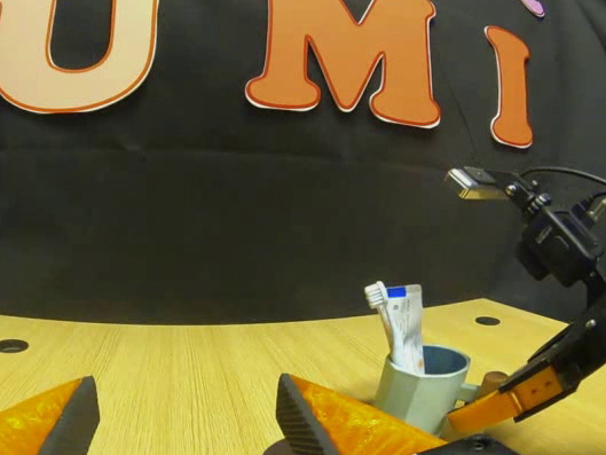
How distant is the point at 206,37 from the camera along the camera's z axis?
1.624ft

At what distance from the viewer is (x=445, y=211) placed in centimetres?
73.7

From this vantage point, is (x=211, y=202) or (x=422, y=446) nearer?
(x=422, y=446)

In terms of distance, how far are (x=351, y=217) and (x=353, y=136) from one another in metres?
0.161

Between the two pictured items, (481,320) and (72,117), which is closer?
(72,117)

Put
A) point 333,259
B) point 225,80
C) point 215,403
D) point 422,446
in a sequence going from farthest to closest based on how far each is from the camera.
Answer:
1. point 333,259
2. point 225,80
3. point 215,403
4. point 422,446

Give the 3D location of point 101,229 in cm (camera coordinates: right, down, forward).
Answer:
(-31.9, 0.5, 51.4)

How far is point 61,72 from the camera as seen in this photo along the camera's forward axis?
0.423m

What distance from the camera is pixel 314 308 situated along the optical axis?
675 millimetres

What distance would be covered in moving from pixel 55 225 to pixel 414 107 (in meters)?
0.697

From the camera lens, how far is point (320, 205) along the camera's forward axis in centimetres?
63.4

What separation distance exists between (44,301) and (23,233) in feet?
0.481

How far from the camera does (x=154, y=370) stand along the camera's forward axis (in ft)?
1.374

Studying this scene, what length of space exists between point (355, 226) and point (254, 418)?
1.389 ft

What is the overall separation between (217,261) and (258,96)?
0.317m

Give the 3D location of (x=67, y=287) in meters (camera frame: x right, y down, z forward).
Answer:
(-0.390, 0.121, 0.510)

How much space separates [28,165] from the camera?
1.473 ft

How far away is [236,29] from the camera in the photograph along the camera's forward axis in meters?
0.507

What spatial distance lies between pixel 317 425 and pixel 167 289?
0.523m

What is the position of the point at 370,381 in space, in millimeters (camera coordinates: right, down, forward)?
(108, 233, 458)

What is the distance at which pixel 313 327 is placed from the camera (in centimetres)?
65.1

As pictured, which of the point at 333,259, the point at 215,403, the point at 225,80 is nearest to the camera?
the point at 215,403
